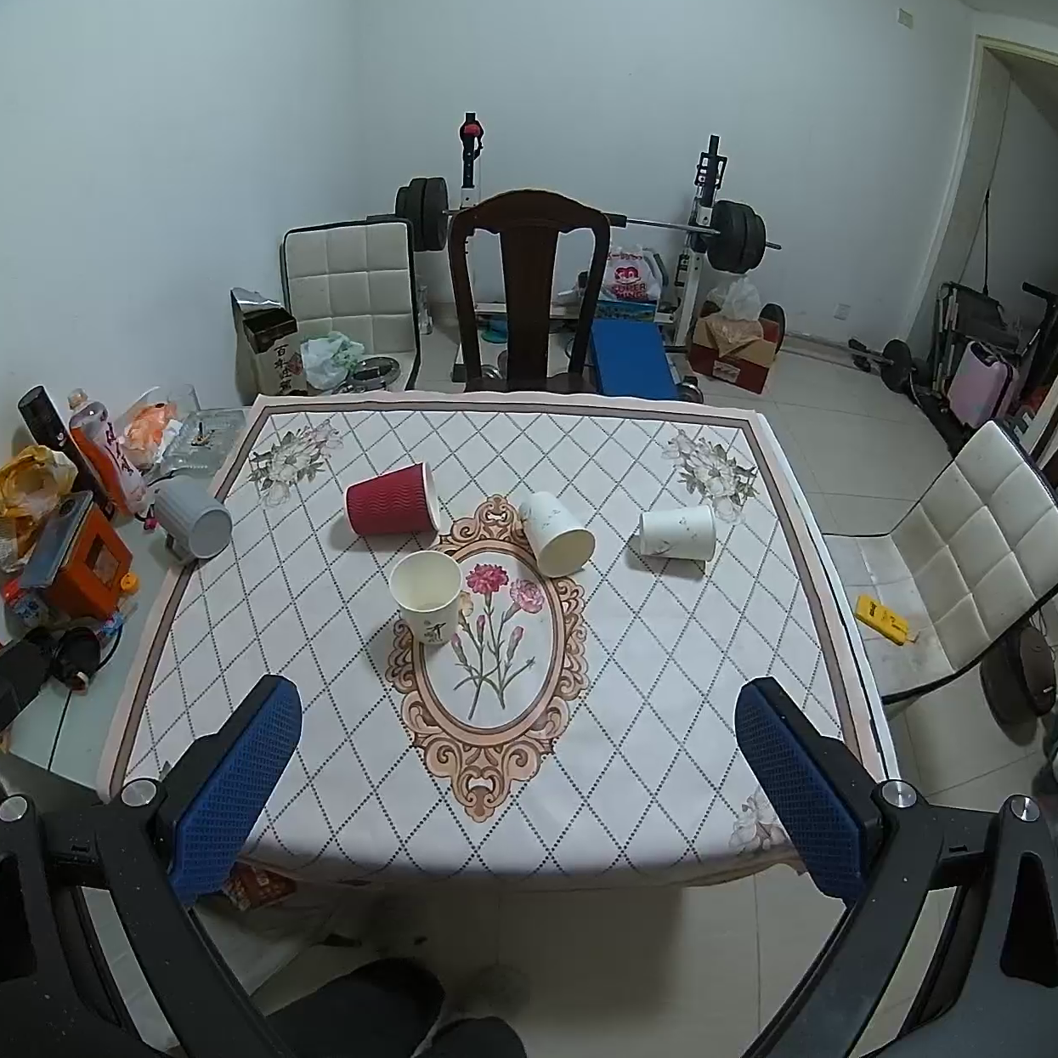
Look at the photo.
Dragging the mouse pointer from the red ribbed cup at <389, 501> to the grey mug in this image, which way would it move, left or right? Left.
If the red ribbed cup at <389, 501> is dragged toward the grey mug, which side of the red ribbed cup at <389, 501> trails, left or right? Right.
